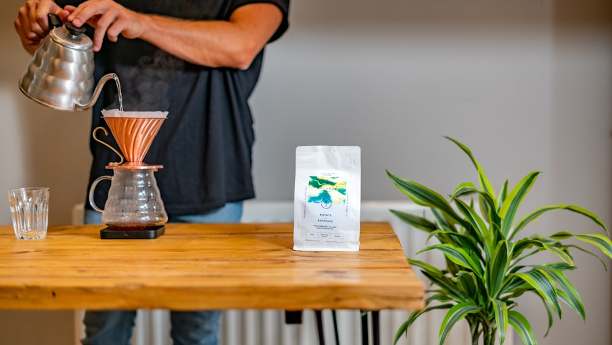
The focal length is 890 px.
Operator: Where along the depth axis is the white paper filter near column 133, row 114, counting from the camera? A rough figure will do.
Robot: 161 cm.
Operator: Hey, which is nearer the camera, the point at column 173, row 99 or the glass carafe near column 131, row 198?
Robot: The glass carafe near column 131, row 198.
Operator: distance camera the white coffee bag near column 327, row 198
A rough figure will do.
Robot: 154 cm.
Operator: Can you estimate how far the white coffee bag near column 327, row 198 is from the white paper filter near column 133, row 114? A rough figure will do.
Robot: 39 cm.
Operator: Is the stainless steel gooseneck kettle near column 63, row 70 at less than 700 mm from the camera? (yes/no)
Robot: No.
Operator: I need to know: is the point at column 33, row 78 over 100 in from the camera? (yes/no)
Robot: No.
